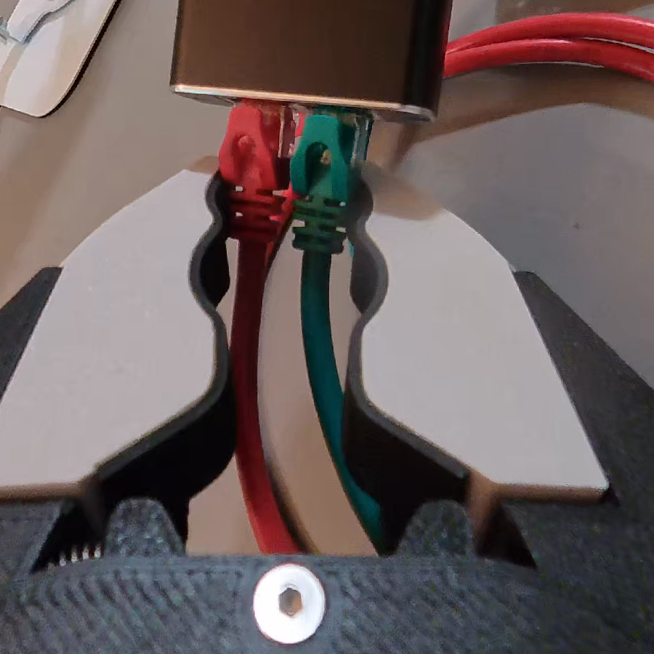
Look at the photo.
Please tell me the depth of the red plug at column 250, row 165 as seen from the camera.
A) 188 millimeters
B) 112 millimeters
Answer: B) 112 millimeters
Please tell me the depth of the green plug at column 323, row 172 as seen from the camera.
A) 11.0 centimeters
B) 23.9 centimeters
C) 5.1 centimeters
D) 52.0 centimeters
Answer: A) 11.0 centimeters
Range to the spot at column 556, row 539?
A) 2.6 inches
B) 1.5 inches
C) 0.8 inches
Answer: A) 2.6 inches
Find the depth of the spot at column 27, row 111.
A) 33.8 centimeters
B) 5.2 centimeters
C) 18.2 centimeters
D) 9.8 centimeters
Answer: A) 33.8 centimeters
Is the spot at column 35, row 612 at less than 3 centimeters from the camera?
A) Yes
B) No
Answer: B) No
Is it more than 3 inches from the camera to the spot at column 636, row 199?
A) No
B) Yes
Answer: B) Yes
